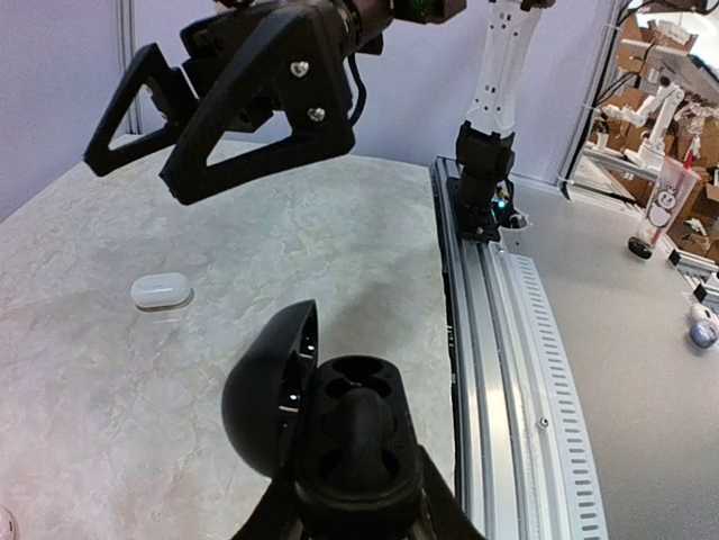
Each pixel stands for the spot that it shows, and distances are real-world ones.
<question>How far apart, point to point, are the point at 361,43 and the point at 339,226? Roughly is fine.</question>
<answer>about 335 mm</answer>
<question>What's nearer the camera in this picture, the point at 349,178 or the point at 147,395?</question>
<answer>the point at 147,395</answer>
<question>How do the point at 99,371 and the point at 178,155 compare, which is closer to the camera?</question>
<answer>the point at 178,155</answer>
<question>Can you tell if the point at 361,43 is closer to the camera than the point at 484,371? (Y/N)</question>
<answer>Y</answer>
